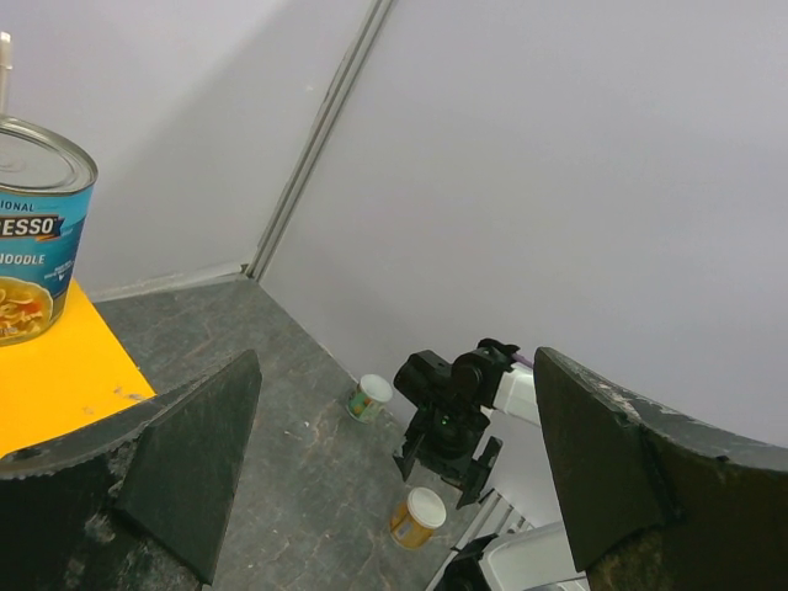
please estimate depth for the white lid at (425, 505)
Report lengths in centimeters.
Depth: 73.7 cm.
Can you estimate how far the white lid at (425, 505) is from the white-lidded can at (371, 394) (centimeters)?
It comes to 22.9 cm.
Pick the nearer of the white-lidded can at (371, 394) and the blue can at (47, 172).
Closer: the blue can
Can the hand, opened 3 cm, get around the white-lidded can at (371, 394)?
No.
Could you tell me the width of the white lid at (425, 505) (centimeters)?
About 6.7 cm across.
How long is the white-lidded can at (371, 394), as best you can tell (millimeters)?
Around 93 mm, longest side.
